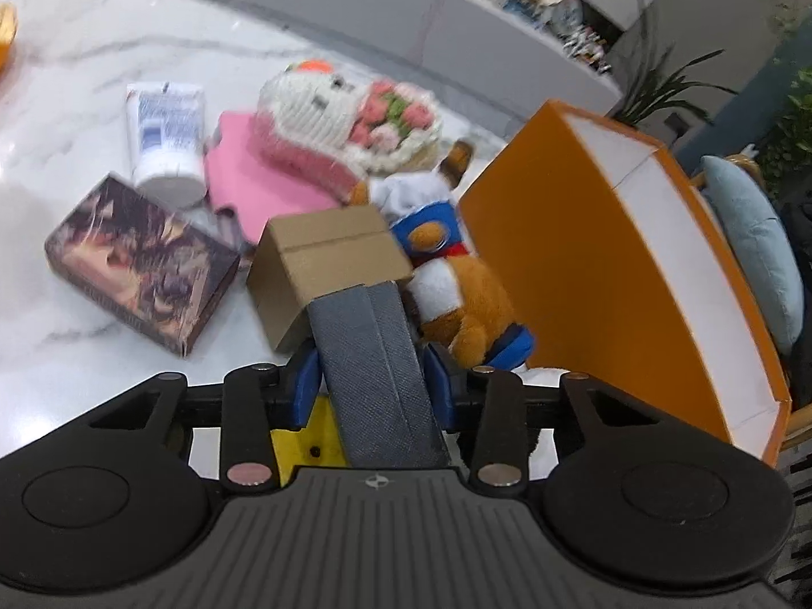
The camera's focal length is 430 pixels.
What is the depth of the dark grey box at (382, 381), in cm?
12.1
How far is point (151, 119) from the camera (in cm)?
21.6
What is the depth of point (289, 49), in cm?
34.7
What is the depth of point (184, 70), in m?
0.277
